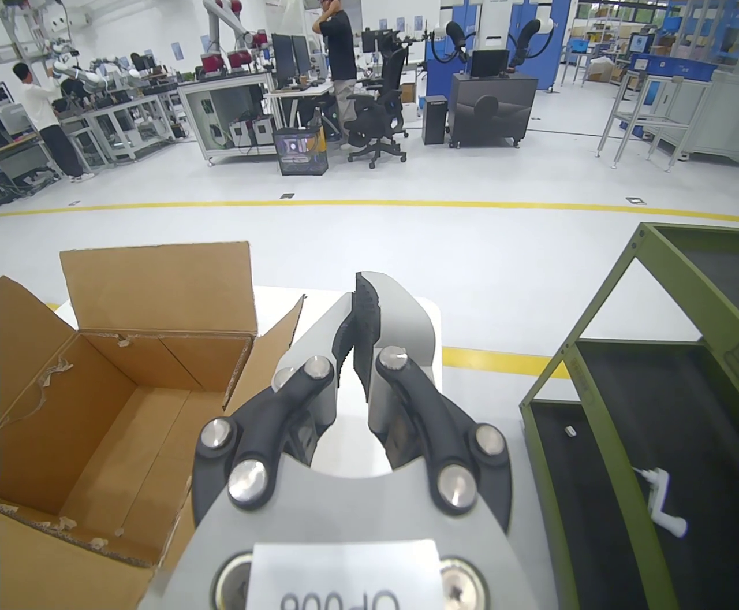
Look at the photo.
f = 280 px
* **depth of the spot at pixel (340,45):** 266 cm
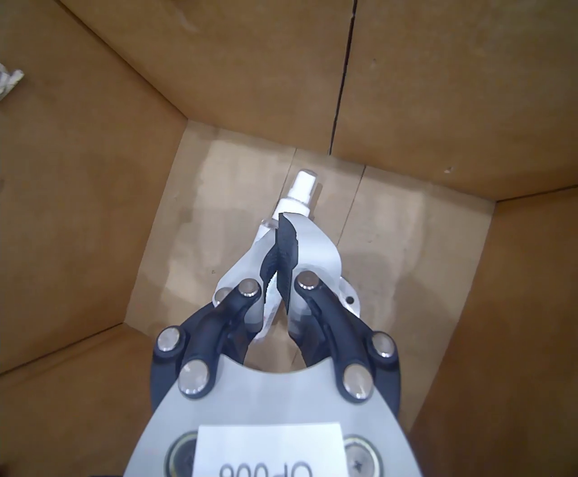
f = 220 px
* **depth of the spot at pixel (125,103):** 16 cm
